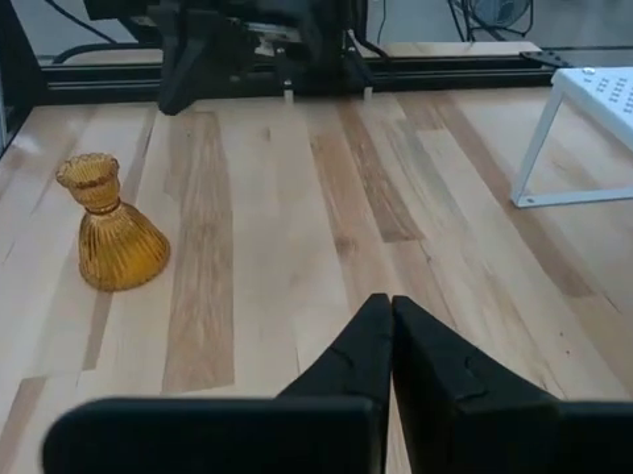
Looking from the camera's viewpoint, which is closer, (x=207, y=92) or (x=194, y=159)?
(x=194, y=159)

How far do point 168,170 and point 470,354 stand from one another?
16.69 inches

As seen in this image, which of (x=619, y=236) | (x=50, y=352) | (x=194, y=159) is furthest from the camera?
(x=194, y=159)

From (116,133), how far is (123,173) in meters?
0.080

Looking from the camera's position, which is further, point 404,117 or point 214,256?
point 404,117

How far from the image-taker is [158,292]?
0.333 metres

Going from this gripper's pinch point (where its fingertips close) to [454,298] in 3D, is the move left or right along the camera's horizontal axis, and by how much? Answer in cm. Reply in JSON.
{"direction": "right", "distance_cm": 8.9}

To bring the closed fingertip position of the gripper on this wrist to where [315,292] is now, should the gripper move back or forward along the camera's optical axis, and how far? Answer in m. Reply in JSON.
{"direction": "forward", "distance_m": 0.226}

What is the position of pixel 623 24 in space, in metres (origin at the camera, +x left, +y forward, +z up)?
(-2.164, 2.846, 1.509)

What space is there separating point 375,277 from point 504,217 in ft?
0.501

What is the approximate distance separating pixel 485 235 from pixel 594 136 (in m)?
0.264

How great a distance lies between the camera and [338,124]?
20.40 inches

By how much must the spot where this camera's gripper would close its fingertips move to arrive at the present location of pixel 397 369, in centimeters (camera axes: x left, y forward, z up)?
(0.3, -2.0, -0.8)

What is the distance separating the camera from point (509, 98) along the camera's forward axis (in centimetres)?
58.2

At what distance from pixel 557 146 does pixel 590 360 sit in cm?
29.8

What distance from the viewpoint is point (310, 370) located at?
6.7 cm

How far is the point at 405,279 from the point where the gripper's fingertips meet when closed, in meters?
0.242

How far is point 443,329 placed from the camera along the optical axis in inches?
3.18

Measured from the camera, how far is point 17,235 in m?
0.377

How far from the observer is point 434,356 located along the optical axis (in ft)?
0.227

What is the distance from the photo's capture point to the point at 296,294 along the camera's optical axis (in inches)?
13.09

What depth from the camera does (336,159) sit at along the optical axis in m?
0.465

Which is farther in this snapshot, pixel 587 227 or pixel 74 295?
pixel 587 227

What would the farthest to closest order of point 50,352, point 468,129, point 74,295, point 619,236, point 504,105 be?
1. point 504,105
2. point 468,129
3. point 619,236
4. point 74,295
5. point 50,352

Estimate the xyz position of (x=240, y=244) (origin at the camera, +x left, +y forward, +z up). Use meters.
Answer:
(0.064, 0.372, -0.006)

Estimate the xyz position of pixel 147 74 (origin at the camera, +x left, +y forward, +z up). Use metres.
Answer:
(0.215, 0.566, 0.208)

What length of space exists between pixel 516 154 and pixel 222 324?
37.7 cm
